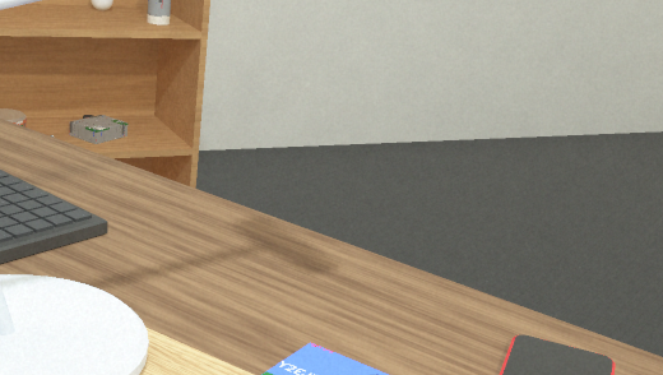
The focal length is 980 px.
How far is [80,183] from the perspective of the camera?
919 millimetres

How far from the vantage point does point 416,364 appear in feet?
2.202

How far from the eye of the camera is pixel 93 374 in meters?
0.569

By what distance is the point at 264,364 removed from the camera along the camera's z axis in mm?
646

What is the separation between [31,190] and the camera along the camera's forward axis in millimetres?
839

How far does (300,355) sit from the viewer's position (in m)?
0.602

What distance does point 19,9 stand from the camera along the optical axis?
72.68 inches

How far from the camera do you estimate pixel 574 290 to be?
2704mm

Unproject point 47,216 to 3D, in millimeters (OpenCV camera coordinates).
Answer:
(-230, 23, 793)

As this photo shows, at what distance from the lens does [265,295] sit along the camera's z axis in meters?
0.743
